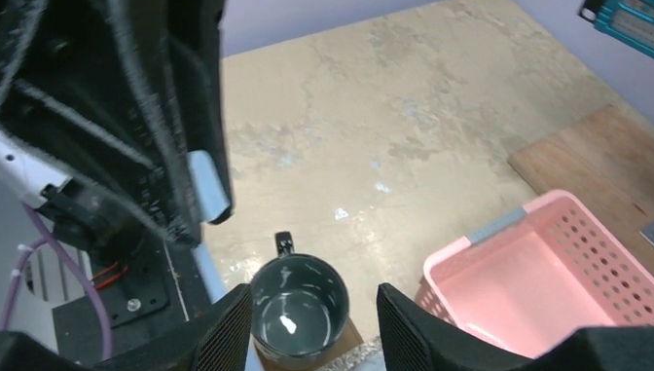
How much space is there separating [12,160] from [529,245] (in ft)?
1.830

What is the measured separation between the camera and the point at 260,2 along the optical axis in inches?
26.48

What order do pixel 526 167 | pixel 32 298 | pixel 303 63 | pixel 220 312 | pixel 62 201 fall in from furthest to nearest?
pixel 303 63
pixel 526 167
pixel 32 298
pixel 62 201
pixel 220 312

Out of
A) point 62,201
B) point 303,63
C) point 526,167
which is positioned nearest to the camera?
point 62,201

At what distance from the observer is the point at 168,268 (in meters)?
0.491

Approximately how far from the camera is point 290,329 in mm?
430

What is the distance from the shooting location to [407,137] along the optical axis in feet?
2.029

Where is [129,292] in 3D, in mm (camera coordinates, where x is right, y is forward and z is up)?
(-219, 463, -118)

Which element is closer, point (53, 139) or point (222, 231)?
point (53, 139)

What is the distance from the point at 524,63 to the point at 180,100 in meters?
0.714

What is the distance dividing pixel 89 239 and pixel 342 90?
1.370ft

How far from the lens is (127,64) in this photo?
12.6 cm

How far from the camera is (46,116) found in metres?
0.145

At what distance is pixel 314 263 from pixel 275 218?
0.159 meters

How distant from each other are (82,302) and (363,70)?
20.11 inches

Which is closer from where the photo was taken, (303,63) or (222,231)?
(222,231)

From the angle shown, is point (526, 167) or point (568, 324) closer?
point (568, 324)

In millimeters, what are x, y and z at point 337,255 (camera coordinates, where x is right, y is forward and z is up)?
(12, 512, -85)

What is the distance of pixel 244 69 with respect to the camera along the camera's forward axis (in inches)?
26.59

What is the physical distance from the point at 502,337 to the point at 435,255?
0.136 m

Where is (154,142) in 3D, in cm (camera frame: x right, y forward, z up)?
(-5.9, 14.2, 1.5)

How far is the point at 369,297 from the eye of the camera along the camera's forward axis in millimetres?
487

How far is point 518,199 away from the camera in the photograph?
0.571m
